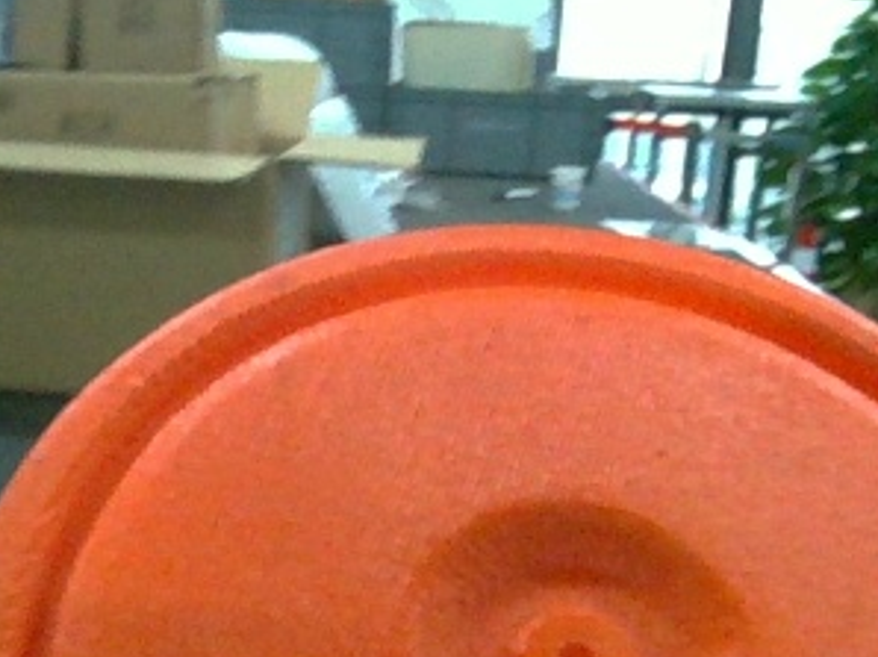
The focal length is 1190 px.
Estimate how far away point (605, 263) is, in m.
0.075
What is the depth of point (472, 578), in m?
0.072
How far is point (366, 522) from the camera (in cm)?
7.3
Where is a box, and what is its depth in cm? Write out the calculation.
Position in the image: (151, 22)
Opposite edges: (81, 20), (216, 20)
Size in pixels = 216 − 81 = 135 px
Actual size ≈ 13.1 cm
Distance = focal length × actual size / size in pixels = 1190 × 13.1 / 135 = 115.5 cm
